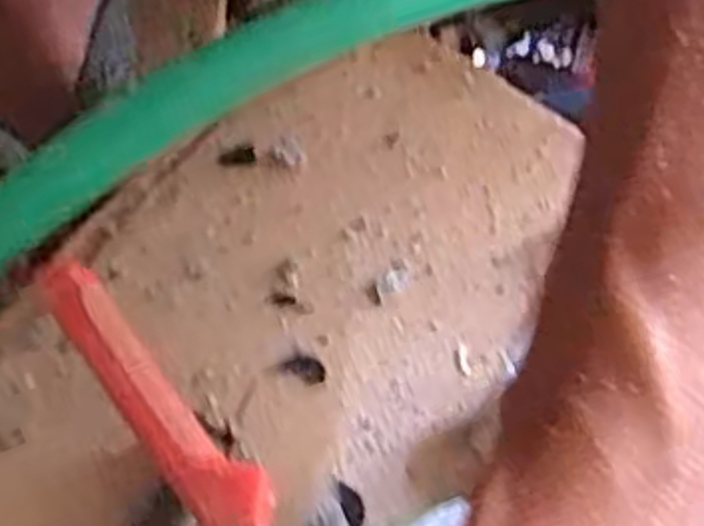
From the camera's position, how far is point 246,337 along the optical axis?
320 millimetres

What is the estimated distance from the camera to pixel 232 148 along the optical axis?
34.8cm

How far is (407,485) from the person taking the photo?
0.975ft

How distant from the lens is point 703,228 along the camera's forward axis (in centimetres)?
17.1

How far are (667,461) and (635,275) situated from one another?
0.096ft

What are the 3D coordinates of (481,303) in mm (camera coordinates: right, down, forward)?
(36, 11, 317)

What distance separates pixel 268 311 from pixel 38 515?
0.259 ft

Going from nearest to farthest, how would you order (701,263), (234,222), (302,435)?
(701,263)
(302,435)
(234,222)

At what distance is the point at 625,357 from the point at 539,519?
1.11 inches

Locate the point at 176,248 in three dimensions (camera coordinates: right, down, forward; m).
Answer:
(-0.048, -0.003, 0.333)

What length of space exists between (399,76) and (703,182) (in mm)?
189

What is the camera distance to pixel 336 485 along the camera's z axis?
296mm

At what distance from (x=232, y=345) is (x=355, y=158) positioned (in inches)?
2.65

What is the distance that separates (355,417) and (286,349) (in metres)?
0.028

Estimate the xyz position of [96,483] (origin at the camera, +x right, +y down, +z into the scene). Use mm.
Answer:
(-65, 57, 302)

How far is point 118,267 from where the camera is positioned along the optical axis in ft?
1.085

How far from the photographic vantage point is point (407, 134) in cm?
34.4

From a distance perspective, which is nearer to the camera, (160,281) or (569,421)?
(569,421)

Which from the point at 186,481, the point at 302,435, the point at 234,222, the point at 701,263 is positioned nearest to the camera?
the point at 701,263

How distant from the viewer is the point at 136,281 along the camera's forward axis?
1.079ft

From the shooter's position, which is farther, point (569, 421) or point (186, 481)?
point (186, 481)

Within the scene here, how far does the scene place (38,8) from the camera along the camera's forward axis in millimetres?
470
